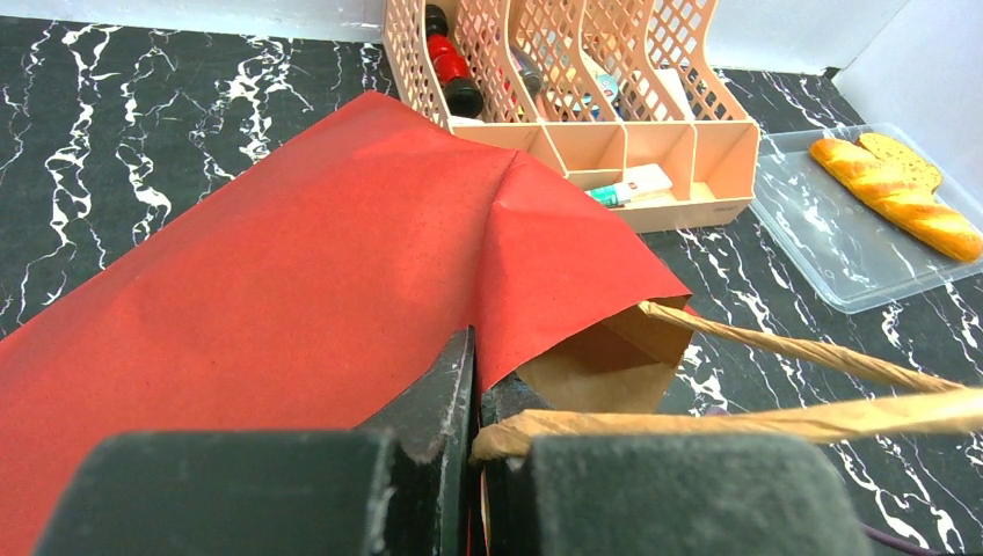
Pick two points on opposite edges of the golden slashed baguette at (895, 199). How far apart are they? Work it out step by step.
True span ≈ 5.0 cm
Endpoints: (884, 217), (907, 182)
Apparent span = √((907 − 884)² + (217 − 182)²) = 42 px
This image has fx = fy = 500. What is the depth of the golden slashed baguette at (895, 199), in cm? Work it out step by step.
Distance from the camera = focal length × true span / apparent span = 500 × 5.0 / 42 = 59.5 cm
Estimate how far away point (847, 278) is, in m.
0.541
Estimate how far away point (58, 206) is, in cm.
37.6
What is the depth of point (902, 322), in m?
0.522
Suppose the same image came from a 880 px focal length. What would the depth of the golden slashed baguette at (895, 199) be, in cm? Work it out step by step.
Distance from the camera = focal length × true span / apparent span = 880 × 5.0 / 42 = 104.8 cm
